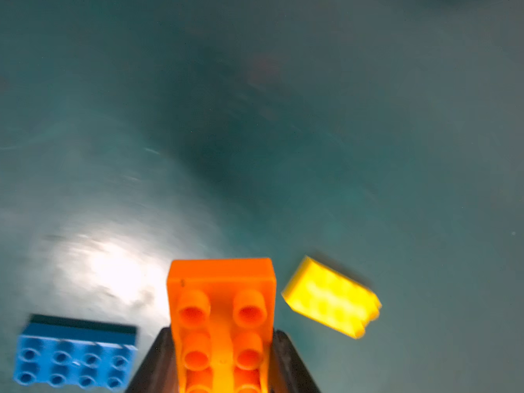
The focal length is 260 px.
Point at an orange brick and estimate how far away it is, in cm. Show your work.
Position in the image: (222, 293)
Opposite edges: (175, 348), (269, 345)
Span in pixels = sqrt((269 - 175)^2 + (348 - 345)^2) = 94 px
Physical span: about 2.9 cm
Distance from the camera = focal length * physical span / span in pixels = 260 * 2.9 / 94 = 8.0 cm
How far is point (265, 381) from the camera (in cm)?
8.1
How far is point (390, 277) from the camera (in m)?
0.20
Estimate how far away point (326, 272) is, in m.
0.18
